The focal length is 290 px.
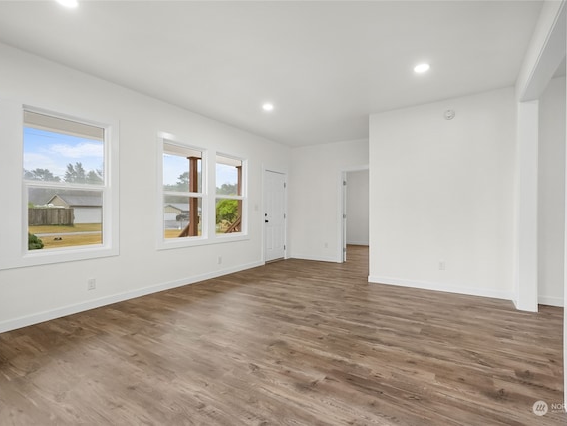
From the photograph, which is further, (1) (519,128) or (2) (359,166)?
(2) (359,166)

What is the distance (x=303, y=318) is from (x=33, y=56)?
12.7 ft

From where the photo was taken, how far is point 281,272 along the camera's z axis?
17.8 ft

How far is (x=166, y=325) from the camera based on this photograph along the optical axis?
2887 millimetres

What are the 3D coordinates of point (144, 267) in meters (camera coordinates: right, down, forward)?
(-1.90, 0.75, 3.95)

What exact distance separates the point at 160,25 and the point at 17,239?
8.03 feet

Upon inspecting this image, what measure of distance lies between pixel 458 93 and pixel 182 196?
4.24 m

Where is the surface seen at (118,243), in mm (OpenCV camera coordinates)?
(-2079, 388, 3623)

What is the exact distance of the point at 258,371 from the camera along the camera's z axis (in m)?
2.04

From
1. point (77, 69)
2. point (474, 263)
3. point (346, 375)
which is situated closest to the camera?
point (346, 375)

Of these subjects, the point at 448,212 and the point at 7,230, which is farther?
the point at 448,212

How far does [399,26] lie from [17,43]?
3510 millimetres

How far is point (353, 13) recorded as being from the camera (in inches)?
88.8

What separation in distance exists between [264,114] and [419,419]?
4.29 meters

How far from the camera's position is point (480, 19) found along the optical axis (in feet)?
7.61

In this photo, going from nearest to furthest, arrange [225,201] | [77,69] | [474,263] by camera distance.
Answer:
[77,69]
[474,263]
[225,201]

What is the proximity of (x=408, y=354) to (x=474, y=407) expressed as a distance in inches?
25.1

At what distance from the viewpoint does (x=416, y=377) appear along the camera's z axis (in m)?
1.94

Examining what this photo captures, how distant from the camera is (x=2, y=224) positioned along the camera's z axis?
108 inches

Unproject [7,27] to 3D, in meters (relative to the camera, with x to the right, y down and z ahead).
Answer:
(-2.37, -1.60, 2.49)

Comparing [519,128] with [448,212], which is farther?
[448,212]

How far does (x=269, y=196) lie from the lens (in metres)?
6.45

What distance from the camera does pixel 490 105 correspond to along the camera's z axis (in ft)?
12.3
